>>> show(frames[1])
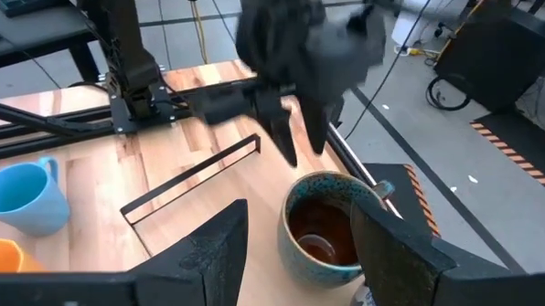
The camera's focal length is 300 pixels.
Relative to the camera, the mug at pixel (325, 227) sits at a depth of 33.6 centimetres.
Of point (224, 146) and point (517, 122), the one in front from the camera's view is point (224, 146).
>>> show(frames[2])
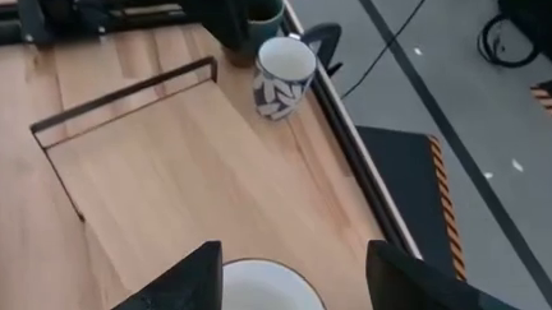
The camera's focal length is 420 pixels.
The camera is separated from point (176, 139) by 44.0 centimetres.
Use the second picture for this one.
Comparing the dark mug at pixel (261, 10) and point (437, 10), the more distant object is point (437, 10).
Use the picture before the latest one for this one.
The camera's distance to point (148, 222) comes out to 36.4 centimetres.
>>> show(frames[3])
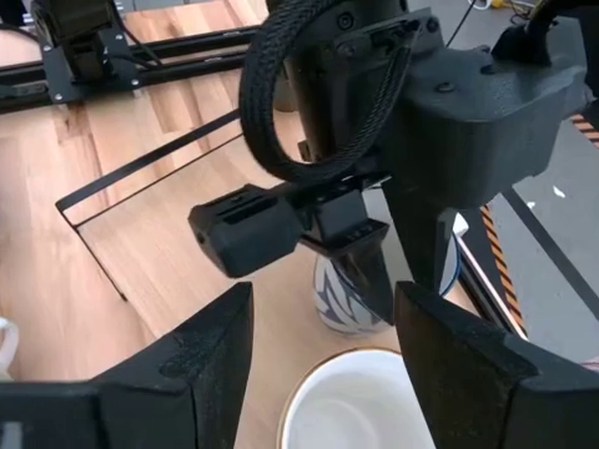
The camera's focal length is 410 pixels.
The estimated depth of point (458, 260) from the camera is 27.6 centimetres.
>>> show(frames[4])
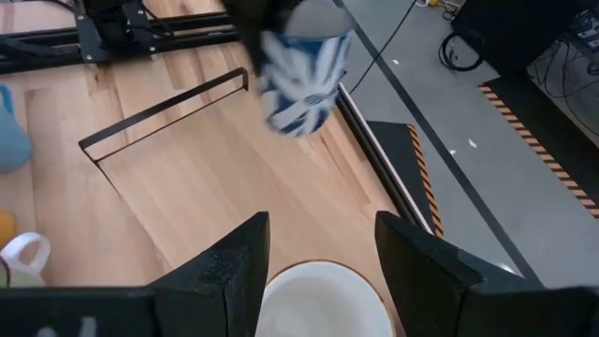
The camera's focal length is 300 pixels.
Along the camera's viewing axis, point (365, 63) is 200.0 centimetres out.
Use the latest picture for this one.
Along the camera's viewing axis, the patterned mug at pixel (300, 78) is 26.0 centimetres out.
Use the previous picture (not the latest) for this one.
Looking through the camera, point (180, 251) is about 34.5 centimetres away.
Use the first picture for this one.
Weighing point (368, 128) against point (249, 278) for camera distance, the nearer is point (249, 278).
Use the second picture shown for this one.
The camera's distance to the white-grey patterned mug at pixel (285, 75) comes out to 58.6 centimetres.
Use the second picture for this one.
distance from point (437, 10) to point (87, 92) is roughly 222.4 centimetres
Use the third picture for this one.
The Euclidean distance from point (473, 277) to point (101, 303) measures 45.8 centimetres.
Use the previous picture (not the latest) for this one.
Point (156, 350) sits 6.7 centimetres from the camera.
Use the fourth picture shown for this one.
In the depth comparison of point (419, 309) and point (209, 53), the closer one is point (419, 309).
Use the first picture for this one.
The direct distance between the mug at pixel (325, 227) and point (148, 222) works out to 21.4 centimetres.
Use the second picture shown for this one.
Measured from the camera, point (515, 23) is 231.8 centimetres away.
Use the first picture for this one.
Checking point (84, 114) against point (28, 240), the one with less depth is point (28, 240).
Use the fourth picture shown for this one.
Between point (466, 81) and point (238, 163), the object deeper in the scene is point (466, 81).
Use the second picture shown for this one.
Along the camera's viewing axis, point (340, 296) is 38.2 centimetres out.
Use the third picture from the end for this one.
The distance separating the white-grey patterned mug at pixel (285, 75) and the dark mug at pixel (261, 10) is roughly 14.6 centimetres.
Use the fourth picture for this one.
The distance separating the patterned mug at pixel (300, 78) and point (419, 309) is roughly 21.8 centimetres.
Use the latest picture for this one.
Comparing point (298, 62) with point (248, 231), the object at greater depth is point (298, 62).
